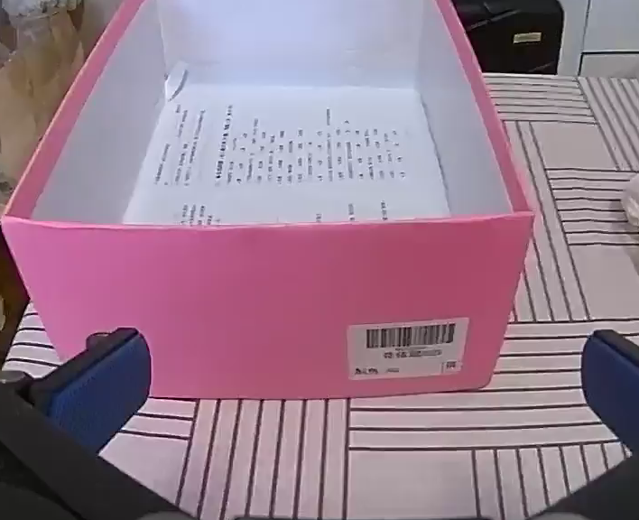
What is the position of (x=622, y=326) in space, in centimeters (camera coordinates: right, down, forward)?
(15.9, 3.8, 33.1)

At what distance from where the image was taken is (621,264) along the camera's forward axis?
0.36 m

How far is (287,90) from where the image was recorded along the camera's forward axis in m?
0.50

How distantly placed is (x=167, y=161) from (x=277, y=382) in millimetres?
207

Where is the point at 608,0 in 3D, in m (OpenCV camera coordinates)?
(0.564, -0.497, 1.155)

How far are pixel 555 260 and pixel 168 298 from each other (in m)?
0.22

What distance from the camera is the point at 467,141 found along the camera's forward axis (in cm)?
33.7

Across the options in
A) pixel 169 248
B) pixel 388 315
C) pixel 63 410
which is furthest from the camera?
pixel 388 315

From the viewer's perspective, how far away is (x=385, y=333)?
0.892ft

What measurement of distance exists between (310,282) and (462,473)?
0.11 metres

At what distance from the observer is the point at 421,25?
0.46 meters

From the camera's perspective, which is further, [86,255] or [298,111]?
[298,111]

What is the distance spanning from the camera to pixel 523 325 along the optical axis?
1.111ft

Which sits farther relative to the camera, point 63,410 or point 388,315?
point 388,315

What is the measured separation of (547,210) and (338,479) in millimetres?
219

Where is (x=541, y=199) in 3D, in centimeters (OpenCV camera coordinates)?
(14.1, -3.6, 41.0)

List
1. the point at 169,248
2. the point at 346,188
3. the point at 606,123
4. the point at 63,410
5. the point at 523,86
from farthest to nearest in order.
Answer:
1. the point at 523,86
2. the point at 606,123
3. the point at 346,188
4. the point at 169,248
5. the point at 63,410

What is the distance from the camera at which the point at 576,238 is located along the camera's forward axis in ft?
1.26

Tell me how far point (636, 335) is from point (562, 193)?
12.2 centimetres

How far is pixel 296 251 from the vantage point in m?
0.24

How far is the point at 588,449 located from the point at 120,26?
1.133 feet

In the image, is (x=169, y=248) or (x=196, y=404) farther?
(x=196, y=404)

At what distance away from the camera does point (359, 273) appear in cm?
24.7
